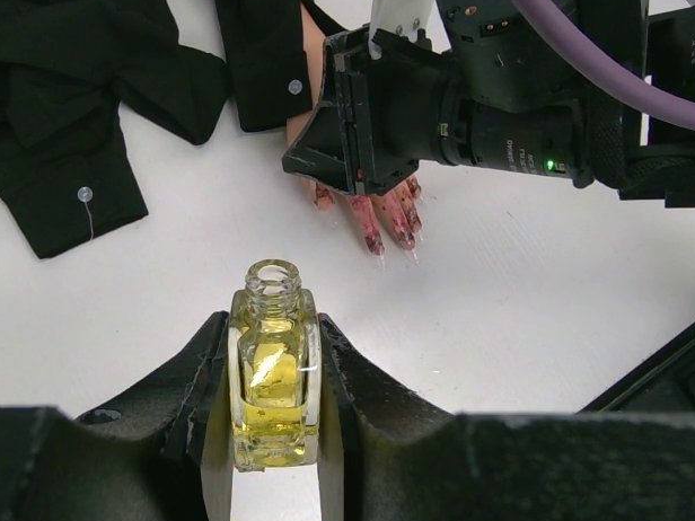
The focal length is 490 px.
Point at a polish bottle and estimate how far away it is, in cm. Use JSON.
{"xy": [273, 320], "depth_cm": 11.7}
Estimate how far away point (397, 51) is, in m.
0.274
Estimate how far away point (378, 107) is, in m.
0.282
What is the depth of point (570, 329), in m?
0.421
